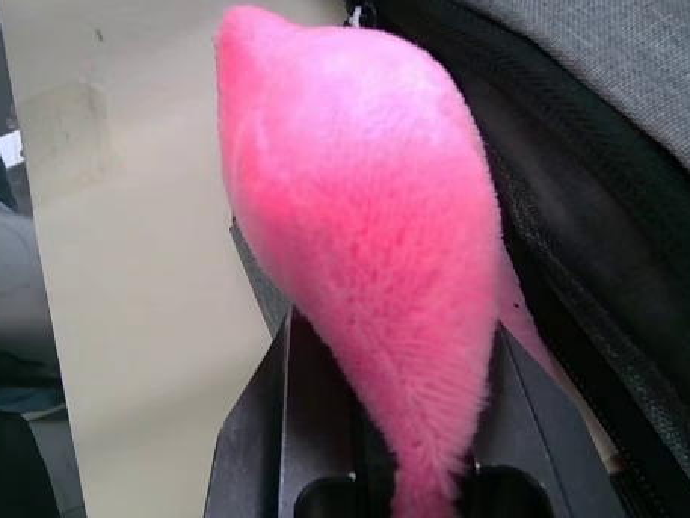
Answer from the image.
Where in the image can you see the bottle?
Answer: bottle not found
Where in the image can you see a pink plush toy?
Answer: (366, 257)
